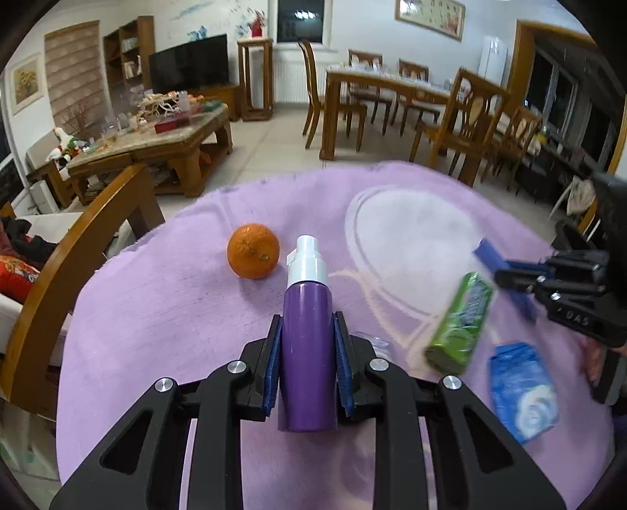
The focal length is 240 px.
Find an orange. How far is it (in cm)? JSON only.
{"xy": [254, 256], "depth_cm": 15.0}
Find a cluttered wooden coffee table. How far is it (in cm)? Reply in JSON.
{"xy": [157, 145], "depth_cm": 110.1}
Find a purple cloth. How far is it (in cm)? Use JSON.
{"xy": [165, 314], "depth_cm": 14.5}
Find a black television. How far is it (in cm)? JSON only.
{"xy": [189, 73], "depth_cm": 206.4}
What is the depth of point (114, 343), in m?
0.123
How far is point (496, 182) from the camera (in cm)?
202.6
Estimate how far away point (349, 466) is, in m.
0.100
